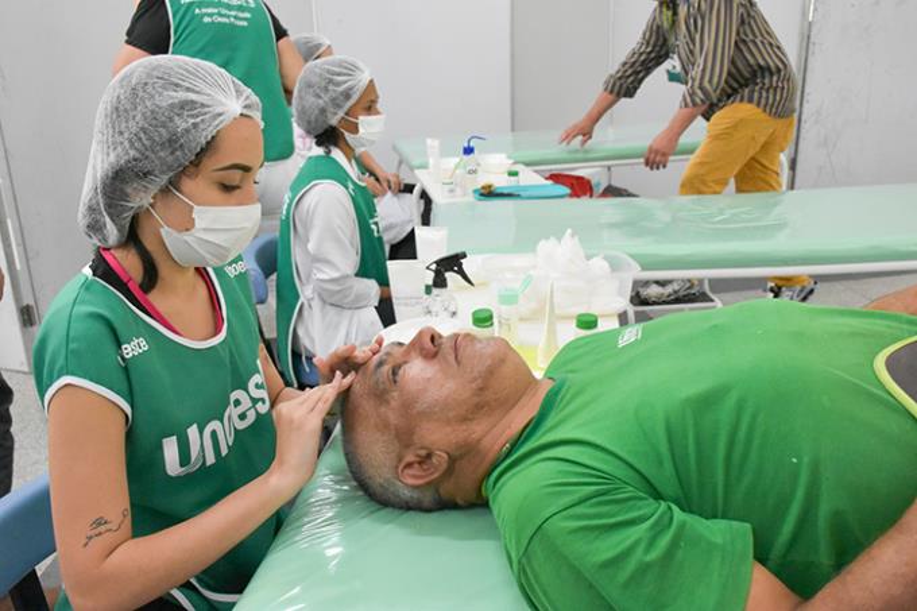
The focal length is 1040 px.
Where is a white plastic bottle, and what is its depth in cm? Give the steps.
Location: (507, 314)
Opposite edges: (506, 289), (510, 344)
Size in pixels = √((510 − 506)² + (344 − 289)²) = 55 px
True size ≈ 10.4 cm
Distance from the camera = focal length × true size ÷ size in pixels = 1040 × 10.4 ÷ 55 = 196.7 cm
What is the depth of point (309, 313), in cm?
240.7
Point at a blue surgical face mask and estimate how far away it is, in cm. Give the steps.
Location: (211, 234)
Opposite edges: (166, 244), (260, 221)
Size in pixels = √((260 − 166)² + (244 − 221)²) = 97 px
True size ≈ 14.4 cm
Distance from the camera = focal length × true size ÷ size in pixels = 1040 × 14.4 ÷ 97 = 154.4 cm
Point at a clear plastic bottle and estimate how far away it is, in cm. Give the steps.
Location: (469, 166)
Opposite edges: (467, 194), (472, 136)
Size in pixels = √((472 − 467)² + (194 − 136)²) = 58 px
True size ≈ 16.7 cm
Distance from the camera = focal length × true size ÷ size in pixels = 1040 × 16.7 ÷ 58 = 299.4 cm
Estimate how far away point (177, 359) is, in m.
1.534
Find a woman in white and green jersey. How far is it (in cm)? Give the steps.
Location: (331, 223)
Opposite edges: (304, 379), (341, 55)
Size in pixels = √((341 − 304)² + (379 − 55)²) = 326 px
True size ≈ 75.2 cm
Distance from the camera = focal length × true size ÷ size in pixels = 1040 × 75.2 ÷ 326 = 239.9 cm
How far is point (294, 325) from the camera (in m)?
2.421
